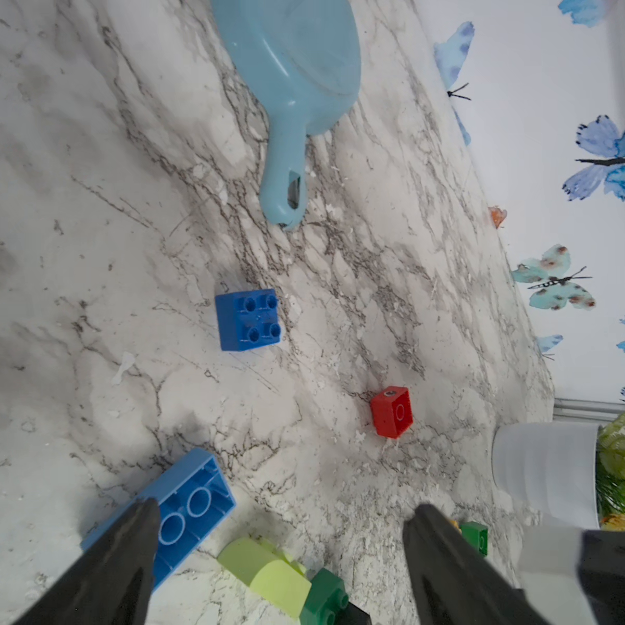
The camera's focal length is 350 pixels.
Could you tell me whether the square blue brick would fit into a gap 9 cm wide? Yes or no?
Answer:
Yes
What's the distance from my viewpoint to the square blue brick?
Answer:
Approx. 20.2 cm
